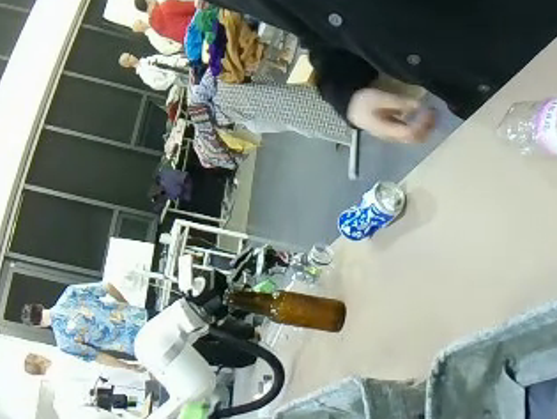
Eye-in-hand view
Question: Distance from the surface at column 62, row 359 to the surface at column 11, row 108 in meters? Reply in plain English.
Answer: The surface at column 11, row 108 and the surface at column 62, row 359 sit about 2.48 meters from each other.

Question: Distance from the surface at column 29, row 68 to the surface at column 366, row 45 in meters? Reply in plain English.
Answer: The surface at column 366, row 45 and the surface at column 29, row 68 sit about 6.07 meters from each other.

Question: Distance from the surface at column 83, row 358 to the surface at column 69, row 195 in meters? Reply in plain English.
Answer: The surface at column 69, row 195 and the surface at column 83, row 358 sit about 2.22 meters from each other.

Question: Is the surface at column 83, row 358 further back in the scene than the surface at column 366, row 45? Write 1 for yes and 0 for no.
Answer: 1

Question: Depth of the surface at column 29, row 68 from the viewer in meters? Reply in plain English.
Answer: The camera's distance to the surface at column 29, row 68 comes out to 6.03 meters.

